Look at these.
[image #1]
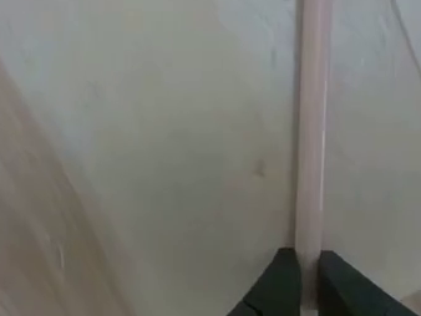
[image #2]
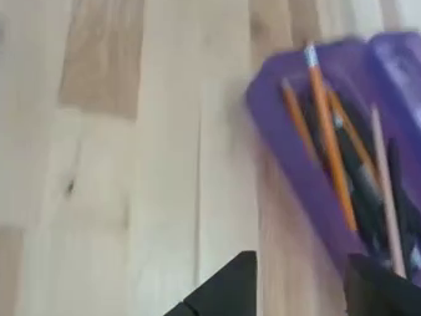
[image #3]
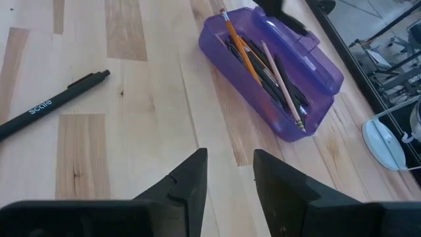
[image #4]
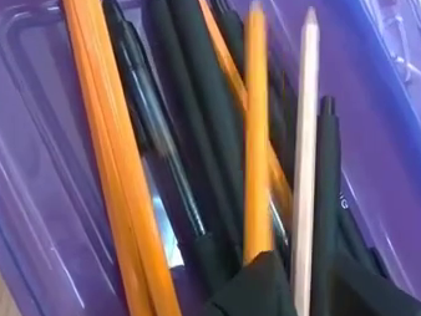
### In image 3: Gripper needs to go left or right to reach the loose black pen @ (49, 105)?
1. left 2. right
1

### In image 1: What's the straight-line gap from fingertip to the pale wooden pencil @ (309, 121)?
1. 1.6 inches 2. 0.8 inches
1

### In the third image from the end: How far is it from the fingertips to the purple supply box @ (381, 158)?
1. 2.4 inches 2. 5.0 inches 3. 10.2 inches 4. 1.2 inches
3

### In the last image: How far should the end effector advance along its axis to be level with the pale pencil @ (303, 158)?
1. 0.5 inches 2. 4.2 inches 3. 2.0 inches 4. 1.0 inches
3

